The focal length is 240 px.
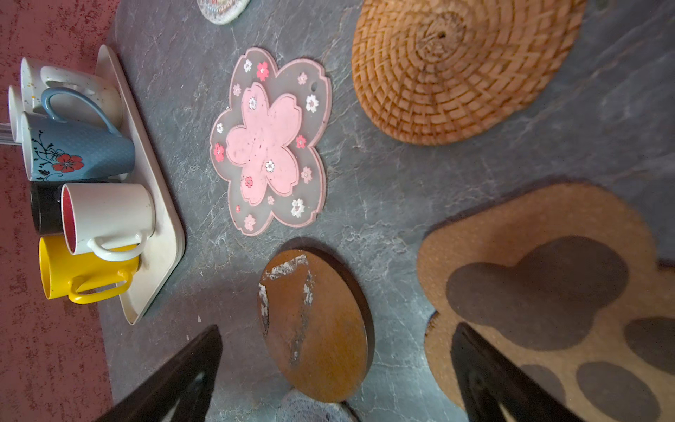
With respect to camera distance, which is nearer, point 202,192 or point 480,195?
point 480,195

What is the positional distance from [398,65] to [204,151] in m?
0.224

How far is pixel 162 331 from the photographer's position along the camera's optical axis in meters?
0.367

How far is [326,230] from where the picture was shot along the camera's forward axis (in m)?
0.179

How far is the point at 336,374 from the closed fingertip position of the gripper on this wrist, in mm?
97

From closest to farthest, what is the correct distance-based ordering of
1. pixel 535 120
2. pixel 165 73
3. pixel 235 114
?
pixel 535 120 < pixel 235 114 < pixel 165 73

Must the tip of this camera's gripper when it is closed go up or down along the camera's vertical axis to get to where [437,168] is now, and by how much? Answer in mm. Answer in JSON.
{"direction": "up", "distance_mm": 69}

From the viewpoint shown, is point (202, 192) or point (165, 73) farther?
point (165, 73)

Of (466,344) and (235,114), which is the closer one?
(466,344)

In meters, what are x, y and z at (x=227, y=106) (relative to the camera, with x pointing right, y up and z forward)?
(-0.106, 0.092, 0.237)

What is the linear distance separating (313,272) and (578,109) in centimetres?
16.3

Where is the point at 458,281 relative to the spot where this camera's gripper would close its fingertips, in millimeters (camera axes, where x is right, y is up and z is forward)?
(67, 13, 30)

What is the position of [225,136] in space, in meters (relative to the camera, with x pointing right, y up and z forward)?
(-0.108, 0.064, 0.237)

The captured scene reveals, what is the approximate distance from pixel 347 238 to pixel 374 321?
0.183 feet

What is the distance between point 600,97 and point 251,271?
25.6 centimetres

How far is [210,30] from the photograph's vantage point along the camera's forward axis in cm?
24.3

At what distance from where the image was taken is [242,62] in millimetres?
216

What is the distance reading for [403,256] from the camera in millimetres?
147

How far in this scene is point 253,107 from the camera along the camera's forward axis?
0.693 feet

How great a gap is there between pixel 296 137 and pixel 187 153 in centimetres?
17.8

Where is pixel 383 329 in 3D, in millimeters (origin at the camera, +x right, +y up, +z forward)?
(34, -78, 158)

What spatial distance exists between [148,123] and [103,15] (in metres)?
0.253

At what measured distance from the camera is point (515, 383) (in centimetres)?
6.4

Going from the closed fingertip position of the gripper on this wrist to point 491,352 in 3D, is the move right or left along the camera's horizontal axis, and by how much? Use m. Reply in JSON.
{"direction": "right", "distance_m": 0.051}

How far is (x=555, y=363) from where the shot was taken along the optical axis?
0.344 ft

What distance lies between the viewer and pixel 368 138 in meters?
0.154

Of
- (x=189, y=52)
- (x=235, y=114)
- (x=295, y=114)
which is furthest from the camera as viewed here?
(x=189, y=52)
